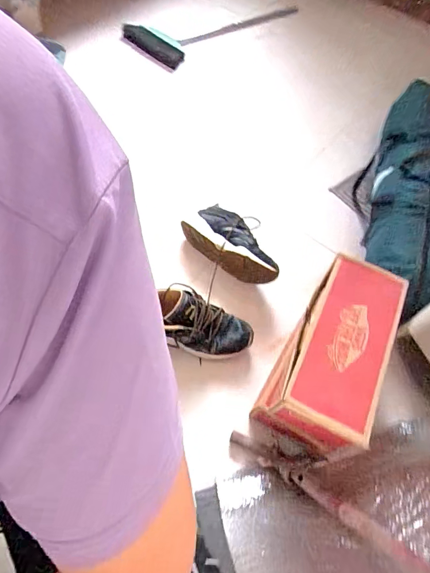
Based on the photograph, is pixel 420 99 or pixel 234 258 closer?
pixel 234 258

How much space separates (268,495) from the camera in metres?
0.630

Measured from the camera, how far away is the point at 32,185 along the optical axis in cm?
9.8

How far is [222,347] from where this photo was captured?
0.785 m

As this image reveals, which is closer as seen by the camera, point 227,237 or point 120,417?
point 120,417

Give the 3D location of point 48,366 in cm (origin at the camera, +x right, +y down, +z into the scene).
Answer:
(-5.4, 2.6, 11.7)

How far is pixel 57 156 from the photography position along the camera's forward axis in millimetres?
102

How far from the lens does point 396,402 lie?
78.4cm

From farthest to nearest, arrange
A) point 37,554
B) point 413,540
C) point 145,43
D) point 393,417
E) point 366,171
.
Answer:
point 145,43, point 366,171, point 393,417, point 413,540, point 37,554

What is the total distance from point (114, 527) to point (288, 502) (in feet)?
1.774

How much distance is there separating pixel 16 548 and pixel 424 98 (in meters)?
1.312

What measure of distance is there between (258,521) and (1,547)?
0.536 meters

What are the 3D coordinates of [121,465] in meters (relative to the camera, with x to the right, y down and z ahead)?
(-0.041, 0.077, 0.156)

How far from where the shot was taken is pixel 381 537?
1.618ft

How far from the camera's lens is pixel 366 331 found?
2.043 feet

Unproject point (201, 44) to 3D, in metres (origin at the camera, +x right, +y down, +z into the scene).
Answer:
(-0.057, -1.013, 1.443)

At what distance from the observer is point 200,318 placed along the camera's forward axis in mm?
754

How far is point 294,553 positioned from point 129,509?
44.8cm

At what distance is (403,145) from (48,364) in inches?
43.17

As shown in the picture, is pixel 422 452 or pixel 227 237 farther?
pixel 227 237

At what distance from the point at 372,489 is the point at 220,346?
0.366m

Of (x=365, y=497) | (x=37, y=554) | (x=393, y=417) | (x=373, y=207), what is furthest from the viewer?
(x=373, y=207)

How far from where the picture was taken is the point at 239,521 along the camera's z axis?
57.4 centimetres
